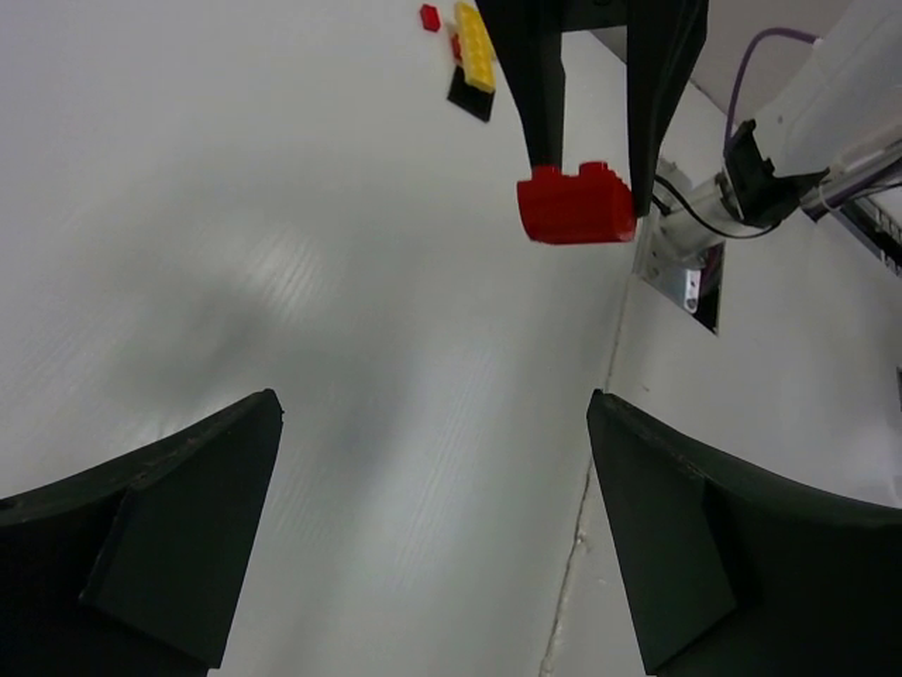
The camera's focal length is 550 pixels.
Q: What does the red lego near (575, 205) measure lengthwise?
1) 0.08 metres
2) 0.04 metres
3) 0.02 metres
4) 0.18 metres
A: 2
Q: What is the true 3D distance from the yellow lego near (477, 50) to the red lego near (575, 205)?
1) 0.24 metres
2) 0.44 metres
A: 2
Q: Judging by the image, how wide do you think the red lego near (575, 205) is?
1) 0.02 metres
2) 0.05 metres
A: 1
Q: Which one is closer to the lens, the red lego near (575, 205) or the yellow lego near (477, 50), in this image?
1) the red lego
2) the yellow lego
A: 1
